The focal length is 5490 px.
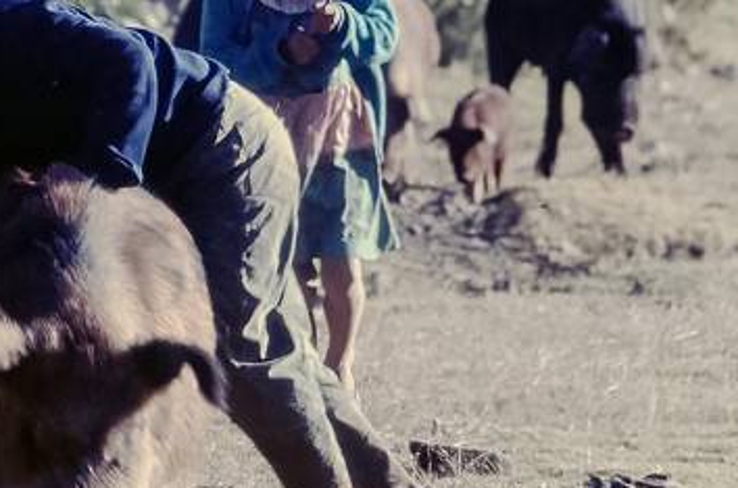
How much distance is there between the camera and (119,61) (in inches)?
367

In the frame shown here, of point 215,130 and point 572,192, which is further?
point 572,192

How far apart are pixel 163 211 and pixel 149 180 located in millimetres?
420

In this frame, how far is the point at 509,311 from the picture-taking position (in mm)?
19932

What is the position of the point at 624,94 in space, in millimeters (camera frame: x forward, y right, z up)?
(26191, 1215, 710)

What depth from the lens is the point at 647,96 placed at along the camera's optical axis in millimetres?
31239

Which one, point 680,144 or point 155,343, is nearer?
point 155,343

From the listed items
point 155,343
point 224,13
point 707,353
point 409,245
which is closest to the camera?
point 155,343

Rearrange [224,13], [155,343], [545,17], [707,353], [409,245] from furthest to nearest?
[545,17] > [409,245] > [707,353] > [224,13] > [155,343]

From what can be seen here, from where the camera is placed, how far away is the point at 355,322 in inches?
576

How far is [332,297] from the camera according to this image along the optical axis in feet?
47.9

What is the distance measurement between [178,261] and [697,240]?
517 inches

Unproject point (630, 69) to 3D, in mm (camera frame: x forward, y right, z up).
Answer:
(26131, 1242, 827)

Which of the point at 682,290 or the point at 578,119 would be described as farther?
the point at 578,119

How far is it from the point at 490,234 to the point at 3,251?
1357cm

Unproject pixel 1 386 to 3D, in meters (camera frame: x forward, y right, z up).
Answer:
(8.69, -0.58, -0.23)

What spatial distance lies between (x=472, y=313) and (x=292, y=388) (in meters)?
9.62

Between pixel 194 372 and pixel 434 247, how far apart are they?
13.6 metres

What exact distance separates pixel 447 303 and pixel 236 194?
1011cm

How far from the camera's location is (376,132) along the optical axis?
14474mm

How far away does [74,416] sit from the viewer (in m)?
8.63

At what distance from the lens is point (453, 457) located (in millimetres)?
14470

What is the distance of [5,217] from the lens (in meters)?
9.49
